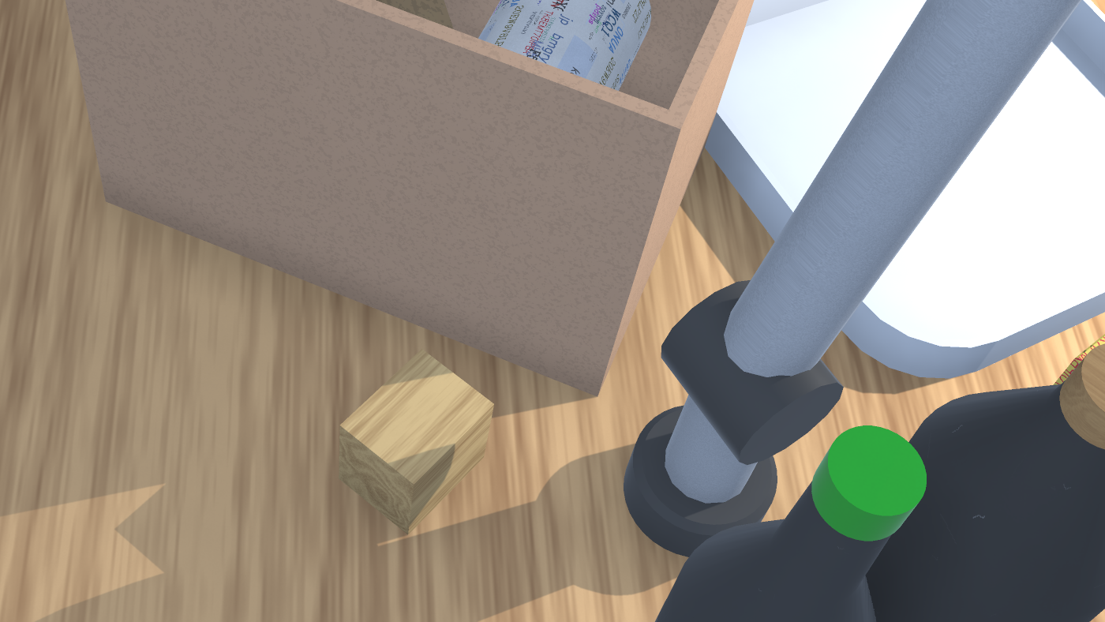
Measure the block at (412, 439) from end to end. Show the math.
Physical size ≈ 8.0 cm
Edges: (359, 495), (467, 384)
Size in pixels = √((467 - 359)² + (495 - 384)²) = 155 px
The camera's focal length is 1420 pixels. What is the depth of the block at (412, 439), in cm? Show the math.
Depth = focal length × physical size / size in pixels = 1420 × 8.0 / 155 = 73.3 cm
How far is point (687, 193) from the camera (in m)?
0.865
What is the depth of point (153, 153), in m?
0.750
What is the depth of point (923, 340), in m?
0.785
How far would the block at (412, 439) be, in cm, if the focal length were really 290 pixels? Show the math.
Depth = focal length × physical size / size in pixels = 290 × 8.0 / 155 = 15.0 cm
